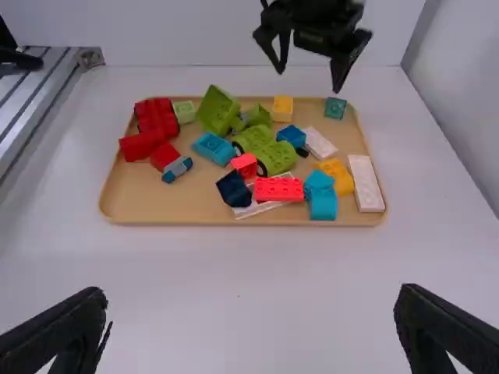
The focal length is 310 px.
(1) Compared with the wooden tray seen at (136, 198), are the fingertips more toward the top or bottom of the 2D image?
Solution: Bottom
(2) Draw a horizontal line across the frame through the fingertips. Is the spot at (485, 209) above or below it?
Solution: Above
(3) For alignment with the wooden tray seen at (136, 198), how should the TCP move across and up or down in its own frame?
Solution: Left by 15.6cm; down by 11.6cm
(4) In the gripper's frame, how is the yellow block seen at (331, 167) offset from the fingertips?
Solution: Right by 11.1cm; down by 8.5cm; forward by 32.9cm
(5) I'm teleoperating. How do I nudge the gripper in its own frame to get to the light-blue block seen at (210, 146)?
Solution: Left by 6.1cm; down by 6.6cm; forward by 36.5cm
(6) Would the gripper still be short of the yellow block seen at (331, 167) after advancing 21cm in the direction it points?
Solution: Yes
